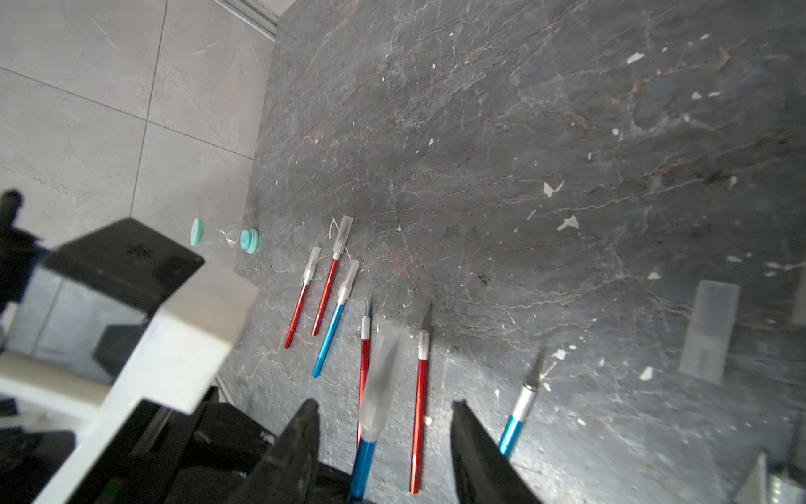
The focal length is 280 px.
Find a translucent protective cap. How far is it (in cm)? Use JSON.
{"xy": [345, 226], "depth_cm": 32.0}
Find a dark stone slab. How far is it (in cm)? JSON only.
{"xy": [513, 81], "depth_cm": 20.7}
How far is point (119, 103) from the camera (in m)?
0.506
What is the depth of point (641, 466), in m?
0.137
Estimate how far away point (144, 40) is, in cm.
51.6
